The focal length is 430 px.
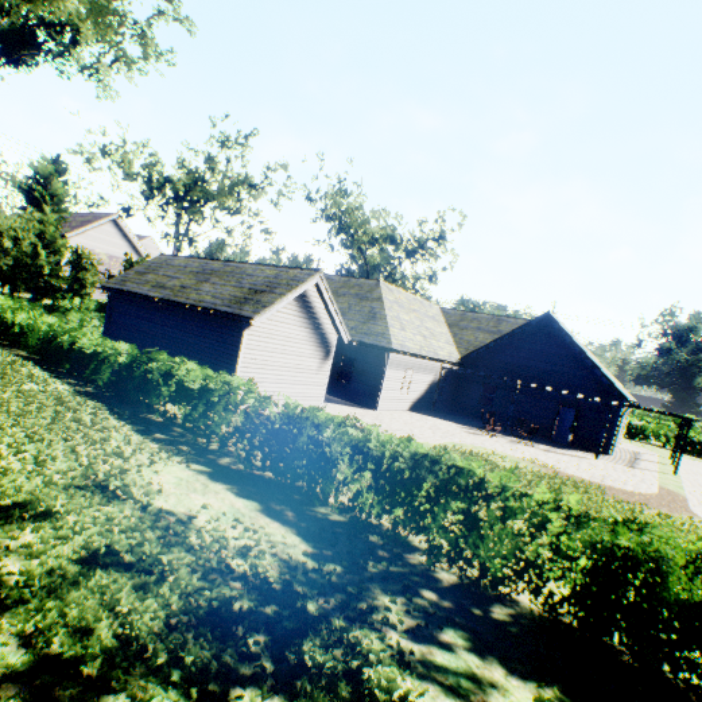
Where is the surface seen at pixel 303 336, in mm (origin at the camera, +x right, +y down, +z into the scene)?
(-1926, -554, 17375)

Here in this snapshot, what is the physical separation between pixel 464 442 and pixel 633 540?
14245mm

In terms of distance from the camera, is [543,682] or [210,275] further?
[210,275]

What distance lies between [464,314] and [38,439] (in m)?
32.8

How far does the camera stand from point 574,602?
225 inches

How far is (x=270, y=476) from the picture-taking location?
878 centimetres

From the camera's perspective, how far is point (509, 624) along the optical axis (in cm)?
590

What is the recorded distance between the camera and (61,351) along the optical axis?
15.5 metres

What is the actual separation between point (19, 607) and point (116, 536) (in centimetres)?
131

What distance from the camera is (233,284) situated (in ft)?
56.5

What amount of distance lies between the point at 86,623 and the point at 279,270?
15.2 metres

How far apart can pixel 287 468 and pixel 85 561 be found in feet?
15.2

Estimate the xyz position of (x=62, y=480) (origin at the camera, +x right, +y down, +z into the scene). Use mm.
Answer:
(-4308, 1937, 6162)

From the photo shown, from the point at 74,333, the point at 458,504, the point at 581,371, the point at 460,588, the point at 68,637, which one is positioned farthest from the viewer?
the point at 581,371

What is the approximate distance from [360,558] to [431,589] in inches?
46.0

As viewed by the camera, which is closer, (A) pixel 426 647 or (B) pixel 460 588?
(A) pixel 426 647

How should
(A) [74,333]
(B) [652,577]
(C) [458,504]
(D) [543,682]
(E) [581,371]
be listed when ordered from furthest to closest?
(E) [581,371], (A) [74,333], (C) [458,504], (B) [652,577], (D) [543,682]

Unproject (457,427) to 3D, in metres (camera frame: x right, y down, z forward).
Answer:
(5.79, 4.26, 23.61)

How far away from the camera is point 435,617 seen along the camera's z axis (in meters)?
5.58

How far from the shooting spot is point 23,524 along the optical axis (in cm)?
460

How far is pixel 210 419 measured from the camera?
10.2m

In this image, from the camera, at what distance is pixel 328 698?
363cm

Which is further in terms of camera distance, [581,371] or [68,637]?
[581,371]
